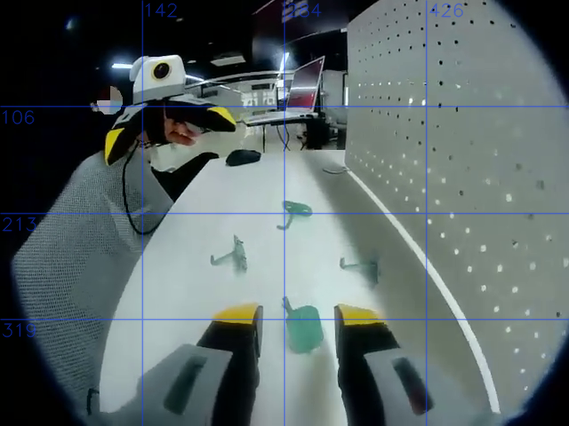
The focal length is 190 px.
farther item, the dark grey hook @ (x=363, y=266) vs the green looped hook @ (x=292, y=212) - The green looped hook.
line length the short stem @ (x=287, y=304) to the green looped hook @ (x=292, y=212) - 0.147 m.
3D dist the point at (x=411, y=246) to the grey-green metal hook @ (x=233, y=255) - 0.227 m.
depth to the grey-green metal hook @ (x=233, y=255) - 0.211 m.
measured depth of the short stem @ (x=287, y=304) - 0.160 m.
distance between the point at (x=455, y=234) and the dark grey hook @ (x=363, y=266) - 0.108 m.
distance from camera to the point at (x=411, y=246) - 0.212 m.
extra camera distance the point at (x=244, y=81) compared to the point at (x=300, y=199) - 4.440 m.
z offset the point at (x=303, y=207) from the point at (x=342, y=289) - 0.097 m.
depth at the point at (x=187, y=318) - 0.137 m.
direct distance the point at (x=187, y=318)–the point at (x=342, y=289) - 0.154 m.
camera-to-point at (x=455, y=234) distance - 0.138 m.
